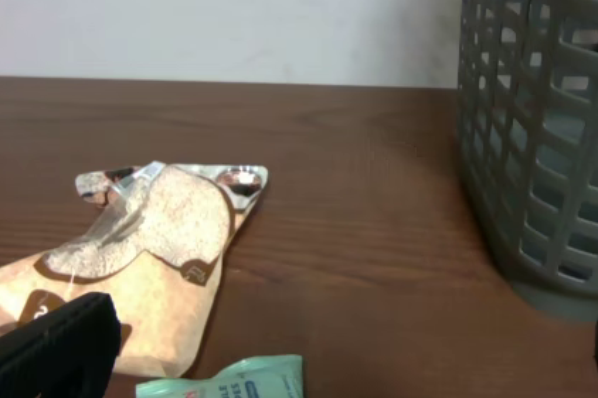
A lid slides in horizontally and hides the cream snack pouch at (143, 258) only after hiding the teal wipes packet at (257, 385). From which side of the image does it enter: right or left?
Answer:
right
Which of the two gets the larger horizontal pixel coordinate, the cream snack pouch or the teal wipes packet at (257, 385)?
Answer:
the teal wipes packet
